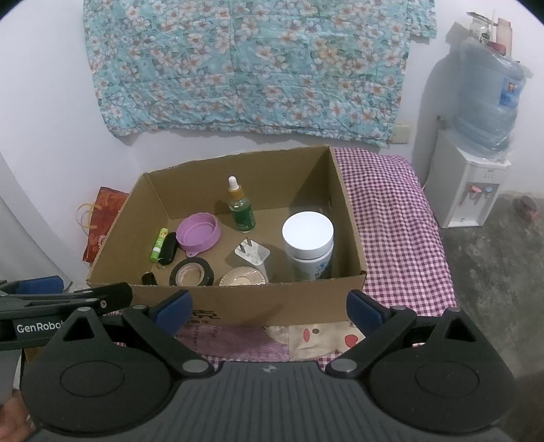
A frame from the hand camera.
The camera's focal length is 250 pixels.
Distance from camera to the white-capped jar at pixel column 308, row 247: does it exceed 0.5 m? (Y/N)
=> N
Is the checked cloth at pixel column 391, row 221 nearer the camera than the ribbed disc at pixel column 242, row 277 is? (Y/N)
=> N
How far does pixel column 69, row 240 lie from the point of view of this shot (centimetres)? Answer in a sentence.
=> Pixel column 69, row 240 lies at roughly 72.9 cm from the camera.
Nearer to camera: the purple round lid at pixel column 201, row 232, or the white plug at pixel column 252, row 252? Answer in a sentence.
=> Between the white plug at pixel column 252, row 252 and the purple round lid at pixel column 201, row 232, the nearer to the camera turns out to be the white plug.
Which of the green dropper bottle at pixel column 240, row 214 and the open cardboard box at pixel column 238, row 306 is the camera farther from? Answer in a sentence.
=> Of the pair the green dropper bottle at pixel column 240, row 214 and the open cardboard box at pixel column 238, row 306, the one farther out is the green dropper bottle.
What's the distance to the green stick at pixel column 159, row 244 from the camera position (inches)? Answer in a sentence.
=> The green stick at pixel column 159, row 244 sits 15.7 in from the camera.
